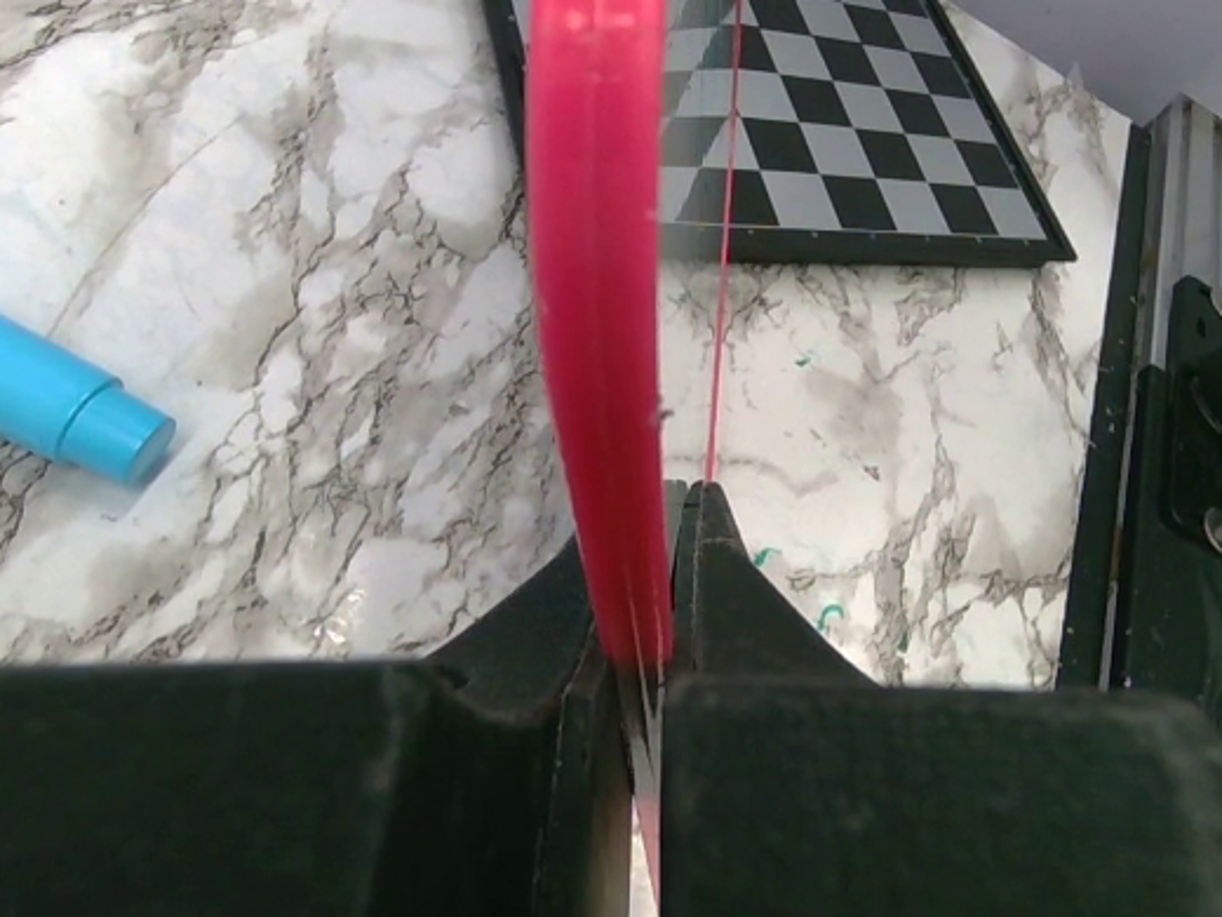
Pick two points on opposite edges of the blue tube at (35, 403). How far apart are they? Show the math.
Actual size ≈ 3.0 cm
Edge pixels: (16, 441), (64, 350)
Size in pixels = √((64 − 16)² + (441 − 350)²) = 103 px
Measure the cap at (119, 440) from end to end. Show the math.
Actual size ≈ 2.7 cm
Edge pixels: (77, 414), (157, 463)
Size in pixels = √((157 − 77)² + (463 − 414)²) = 94 px
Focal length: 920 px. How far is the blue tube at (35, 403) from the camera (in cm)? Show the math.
Depth = focal length × actual size / size in pixels = 920 × 3.0 / 103 = 26.8 cm
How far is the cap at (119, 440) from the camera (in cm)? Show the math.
Depth = focal length × actual size / size in pixels = 920 × 2.7 / 94 = 26.4 cm
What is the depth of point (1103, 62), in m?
0.712
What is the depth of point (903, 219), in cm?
48.1
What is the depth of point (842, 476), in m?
0.408
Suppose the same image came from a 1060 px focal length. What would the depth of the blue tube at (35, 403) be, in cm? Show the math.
Depth = focal length × actual size / size in pixels = 1060 × 3.0 / 103 = 30.9 cm
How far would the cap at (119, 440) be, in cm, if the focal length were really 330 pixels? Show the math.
Depth = focal length × actual size / size in pixels = 330 × 2.7 / 94 = 9.5 cm
